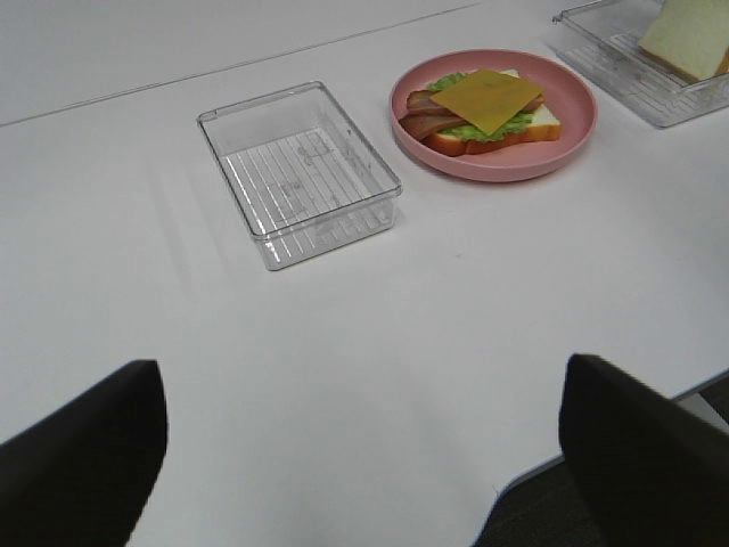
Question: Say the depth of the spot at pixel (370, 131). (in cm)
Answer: The distance from the camera to the spot at pixel (370, 131) is 60.6cm.

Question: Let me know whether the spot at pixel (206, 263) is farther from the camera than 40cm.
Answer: Yes.

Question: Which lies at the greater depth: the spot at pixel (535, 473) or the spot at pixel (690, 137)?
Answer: Given the spot at pixel (535, 473) and the spot at pixel (690, 137), the farther one from the lens is the spot at pixel (690, 137).

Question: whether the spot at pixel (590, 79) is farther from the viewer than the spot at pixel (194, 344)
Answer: Yes.

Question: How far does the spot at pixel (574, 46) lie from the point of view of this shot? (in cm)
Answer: The distance between the lens and the spot at pixel (574, 46) is 66.2cm.

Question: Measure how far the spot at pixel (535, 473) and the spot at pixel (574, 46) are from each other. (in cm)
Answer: The direct distance between the spot at pixel (535, 473) and the spot at pixel (574, 46) works out to 50.4cm.

